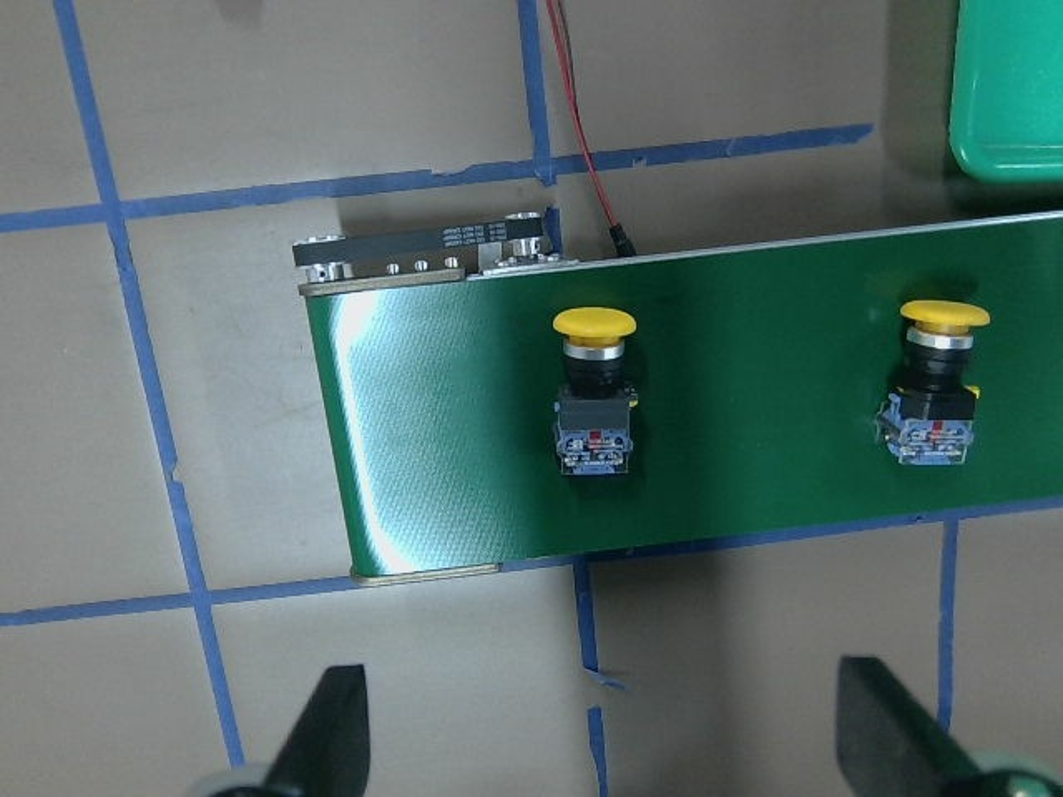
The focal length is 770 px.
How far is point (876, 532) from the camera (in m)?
0.491
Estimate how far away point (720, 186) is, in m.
0.433
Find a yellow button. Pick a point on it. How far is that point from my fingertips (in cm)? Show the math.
Where the fingertips would meet: pixel (595, 677), depth ≈ 16.0 cm
Yellow button: pixel (595, 327), depth ≈ 35.5 cm
Forward = object depth − fingertip depth = 35.5 − 16.0 = 19.5 cm
Right of the fingertips ≈ 1.5 cm
Down from the fingertips ≈ -9.1 cm
Distance = √(forward² + right² + down²) = √(19.5² + 1.5² + (-9.1)²) = 21.6 cm
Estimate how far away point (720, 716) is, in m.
0.522
